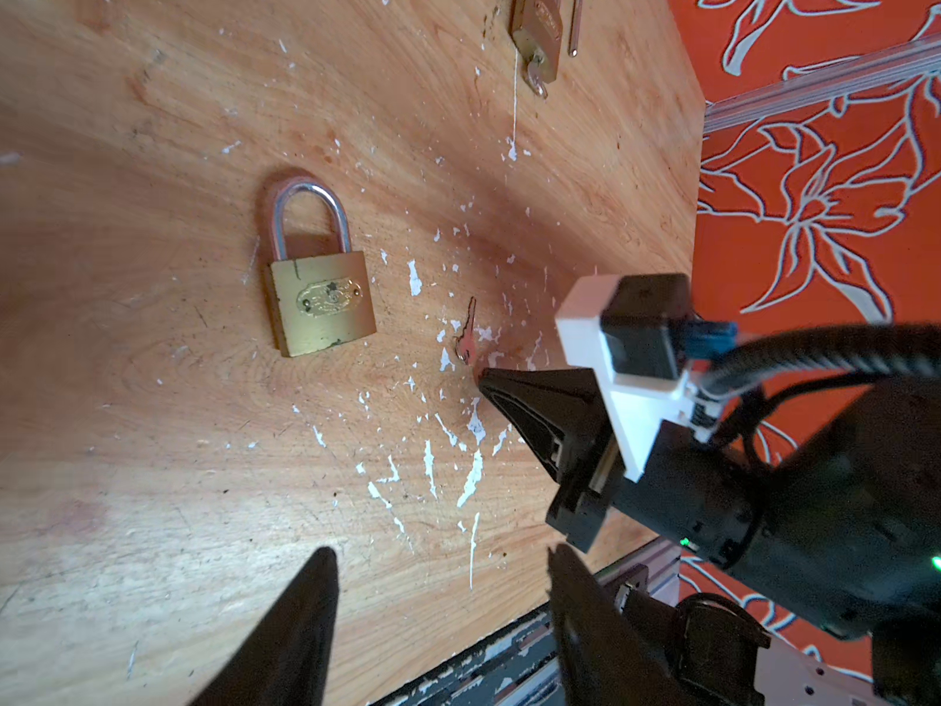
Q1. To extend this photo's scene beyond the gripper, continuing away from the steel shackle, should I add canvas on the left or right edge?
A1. right

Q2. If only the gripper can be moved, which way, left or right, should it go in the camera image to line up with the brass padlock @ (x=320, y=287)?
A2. left

